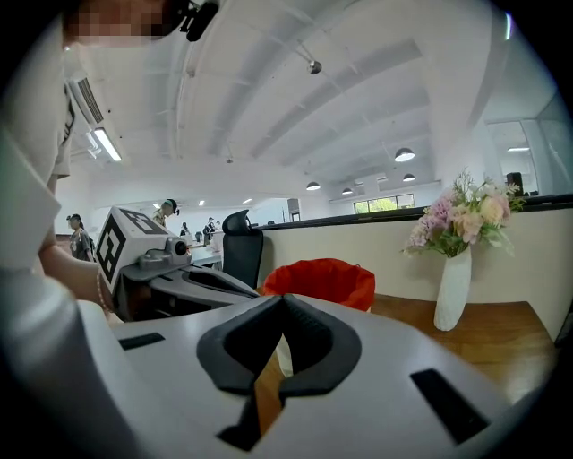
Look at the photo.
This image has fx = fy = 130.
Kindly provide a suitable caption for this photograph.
A gripper's view of an office interior with pastel flowers and a red-lined bin.
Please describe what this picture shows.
The picture shows a fisheye view from a gripper in a bright, white-ceilinged office, with a red-lined bin, a white vase of flowers on a wooden surface, and several people in the background.
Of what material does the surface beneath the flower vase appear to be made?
It appears to be made of wood.
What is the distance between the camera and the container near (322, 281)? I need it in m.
The container near (322, 281) sits about 0.28 meters away.
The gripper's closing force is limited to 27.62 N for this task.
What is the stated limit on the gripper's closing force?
The closing force is limited to 27.62 N.
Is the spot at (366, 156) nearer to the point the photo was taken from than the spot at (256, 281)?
No.
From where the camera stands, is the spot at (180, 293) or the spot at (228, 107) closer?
The spot at (180, 293) sits closer.
